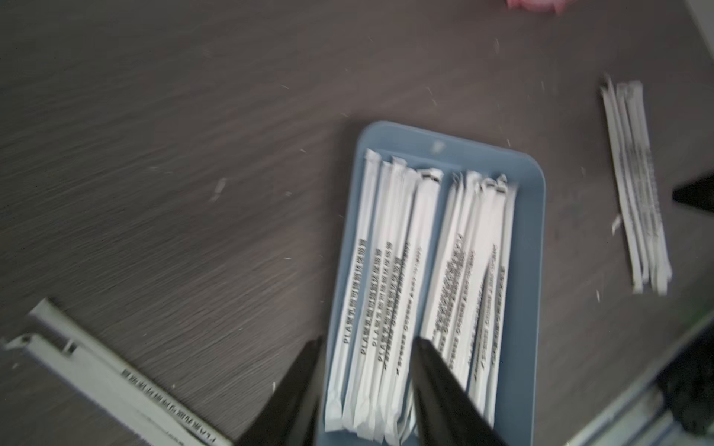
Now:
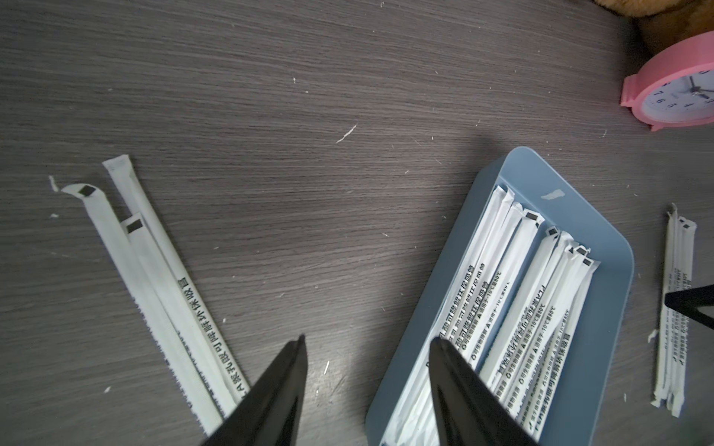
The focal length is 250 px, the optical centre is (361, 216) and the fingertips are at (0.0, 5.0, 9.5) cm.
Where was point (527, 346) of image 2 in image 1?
[457, 298]
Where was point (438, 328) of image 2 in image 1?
[363, 317]
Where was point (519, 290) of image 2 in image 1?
[437, 248]
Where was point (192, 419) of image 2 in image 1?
out of view
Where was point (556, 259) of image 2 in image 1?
[468, 203]
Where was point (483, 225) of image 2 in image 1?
[376, 208]
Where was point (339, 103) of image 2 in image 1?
[202, 165]
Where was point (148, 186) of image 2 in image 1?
[72, 313]
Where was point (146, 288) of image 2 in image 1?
[100, 389]
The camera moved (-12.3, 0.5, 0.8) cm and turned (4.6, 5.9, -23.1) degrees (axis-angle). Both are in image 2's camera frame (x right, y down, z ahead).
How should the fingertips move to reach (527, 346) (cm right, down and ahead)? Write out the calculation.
In image 1: (457, 298)
Lens distortion: small
Corrected for the turn = (457, 298) rotated by (-4.6, -5.9, 23.1) degrees = (388, 345)
Disparity in x = 388 - 527 = -139 px
Pixels from centre = 388 - 361 = 27 px
Depth = (focal length × move right - pixels from centre × move ahead) / disparity = (250 × (-12.3) - 27 × 0.8) / (-139) = (-3075 - 21.6) / (-139) = -3096.6 / (-139) = 22.3 cm
Right of the camera ≈ 14.8 cm
Down from the camera ≈ 11.0 cm
From the fingertips = (right, down, depth) - fingertips = (14.8, 11.0, 22.3) - (0.0, 5.0, 9.5) = (14.8, 6.0, 12.8) cm
Would closing now pinch that exact spot? no
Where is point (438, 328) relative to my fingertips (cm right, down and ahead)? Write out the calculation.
In image 1: (363, 317)
Lens distortion: small
Corrected for the turn = (363, 317) rotated by (-4.6, -5.9, 23.1) degrees = (291, 329)
Disparity in x = 291 - 438 = -147 px
Pixels from centre = 291 - 361 = -70 px
Depth = (focal length × move right - pixels from centre × move ahead) / disparity = (250 × (-12.3) - (-70) × 0.8) / (-147) = (-3075 - (-56)) / (-147) = -3019 / (-147) = 20.5 cm
Right of the camera ≈ 6.3 cm
Down from the camera ≈ 8.6 cm
From the fingertips = (right, down, depth) - fingertips = (6.3, 8.6, 20.5) - (0.0, 5.0, 9.5) = (6.3, 3.6, 11.0) cm
Would closing now pinch that exact spot? no
